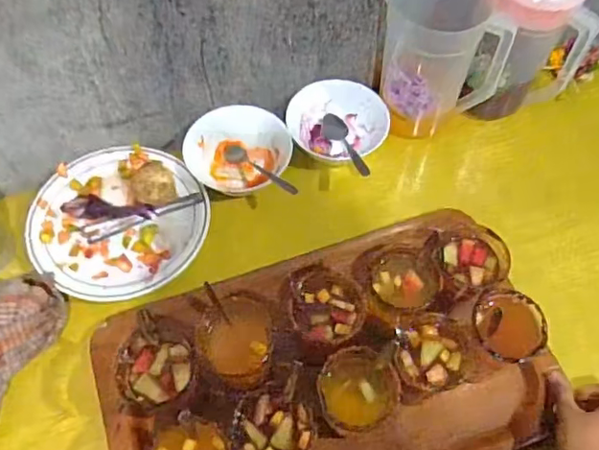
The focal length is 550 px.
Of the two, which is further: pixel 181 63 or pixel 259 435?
pixel 181 63

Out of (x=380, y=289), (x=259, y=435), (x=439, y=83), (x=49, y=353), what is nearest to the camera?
(x=259, y=435)

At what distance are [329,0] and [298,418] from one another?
49.8 cm

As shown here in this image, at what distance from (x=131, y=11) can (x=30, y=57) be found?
12.2 cm

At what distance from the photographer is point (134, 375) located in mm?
549

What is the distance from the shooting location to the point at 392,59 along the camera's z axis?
2.392 feet

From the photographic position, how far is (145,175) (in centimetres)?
75.2

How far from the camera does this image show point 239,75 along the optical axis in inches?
29.75

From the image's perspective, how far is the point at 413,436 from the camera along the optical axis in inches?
24.02

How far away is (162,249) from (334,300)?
25.1cm

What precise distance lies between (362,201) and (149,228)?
30.3 centimetres

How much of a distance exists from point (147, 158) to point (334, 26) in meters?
0.309

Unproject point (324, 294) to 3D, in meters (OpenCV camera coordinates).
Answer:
(0.027, 0.073, 0.580)

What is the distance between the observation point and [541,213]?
77.2cm

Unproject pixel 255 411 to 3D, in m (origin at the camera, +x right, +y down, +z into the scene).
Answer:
(-0.043, 0.182, 0.537)

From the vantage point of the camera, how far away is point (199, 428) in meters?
0.510

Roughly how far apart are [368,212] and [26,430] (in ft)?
1.674

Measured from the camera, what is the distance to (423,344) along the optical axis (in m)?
0.559

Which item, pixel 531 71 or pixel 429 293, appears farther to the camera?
pixel 531 71

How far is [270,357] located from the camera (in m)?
0.547

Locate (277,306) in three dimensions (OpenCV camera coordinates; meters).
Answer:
(-0.022, 0.082, 0.556)

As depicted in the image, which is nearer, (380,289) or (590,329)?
(380,289)

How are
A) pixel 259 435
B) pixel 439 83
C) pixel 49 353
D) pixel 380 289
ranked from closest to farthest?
pixel 259 435 < pixel 380 289 < pixel 49 353 < pixel 439 83
